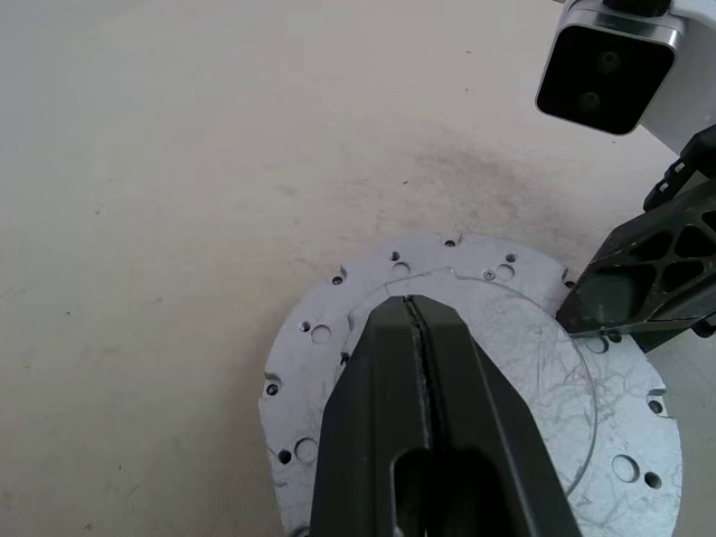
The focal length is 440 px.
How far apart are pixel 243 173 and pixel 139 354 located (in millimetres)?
89

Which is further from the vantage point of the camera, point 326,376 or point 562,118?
point 562,118

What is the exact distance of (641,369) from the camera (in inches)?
4.06

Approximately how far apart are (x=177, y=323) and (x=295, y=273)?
1.73 inches

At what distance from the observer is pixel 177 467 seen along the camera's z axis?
11.8 cm

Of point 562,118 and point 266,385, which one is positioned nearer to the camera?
point 266,385

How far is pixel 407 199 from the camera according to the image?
189 millimetres

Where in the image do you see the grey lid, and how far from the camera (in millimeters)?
[526,348], 107 millimeters

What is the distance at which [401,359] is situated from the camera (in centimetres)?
6.6

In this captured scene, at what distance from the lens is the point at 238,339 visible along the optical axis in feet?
0.47

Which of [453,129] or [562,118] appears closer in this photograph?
[562,118]

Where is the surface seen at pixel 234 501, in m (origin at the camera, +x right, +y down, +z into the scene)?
(-0.032, 0.060, 0.113)

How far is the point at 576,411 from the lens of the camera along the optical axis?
0.320ft

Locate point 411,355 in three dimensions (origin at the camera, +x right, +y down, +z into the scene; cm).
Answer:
(0.8, 1.3, 6.7)

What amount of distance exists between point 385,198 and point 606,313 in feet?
0.35

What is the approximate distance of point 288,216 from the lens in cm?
17.9

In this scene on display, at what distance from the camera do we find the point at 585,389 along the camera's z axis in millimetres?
100
